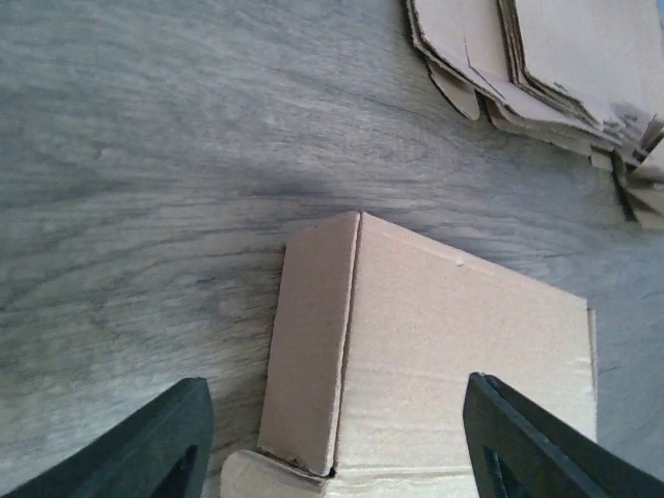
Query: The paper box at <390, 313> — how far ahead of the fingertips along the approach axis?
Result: 5.7cm from the fingertips.
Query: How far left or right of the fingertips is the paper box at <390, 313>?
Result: About 2.0cm right, I think.
